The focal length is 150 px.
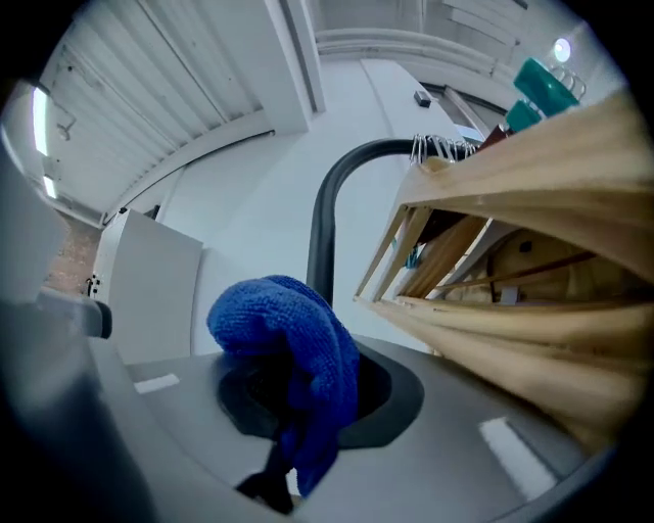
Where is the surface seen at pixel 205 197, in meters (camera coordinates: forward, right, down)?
(0.829, -0.808, -0.411)

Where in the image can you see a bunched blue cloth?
(294, 342)

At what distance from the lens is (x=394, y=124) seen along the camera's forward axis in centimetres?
74.4

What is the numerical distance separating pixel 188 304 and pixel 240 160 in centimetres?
93.6

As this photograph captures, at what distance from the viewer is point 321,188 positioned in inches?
6.04

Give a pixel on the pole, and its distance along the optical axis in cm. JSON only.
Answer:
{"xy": [323, 227], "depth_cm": 14.0}

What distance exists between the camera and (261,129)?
0.86m

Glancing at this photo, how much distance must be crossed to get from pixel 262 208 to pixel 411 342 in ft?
2.86

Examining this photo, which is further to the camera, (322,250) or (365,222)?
(365,222)

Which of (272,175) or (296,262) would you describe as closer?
(296,262)

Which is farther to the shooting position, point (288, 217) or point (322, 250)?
point (288, 217)

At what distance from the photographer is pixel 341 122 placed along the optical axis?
809 millimetres

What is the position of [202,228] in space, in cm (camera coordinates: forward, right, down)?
(76.2, -74.0, -18.5)

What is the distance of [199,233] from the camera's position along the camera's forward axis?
75.7cm

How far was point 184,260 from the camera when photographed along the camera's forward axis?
58.0 cm

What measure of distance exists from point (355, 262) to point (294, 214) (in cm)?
34.6

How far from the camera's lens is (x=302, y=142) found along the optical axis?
80.0 centimetres

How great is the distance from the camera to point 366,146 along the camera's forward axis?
0.16m

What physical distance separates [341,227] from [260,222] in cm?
39.2
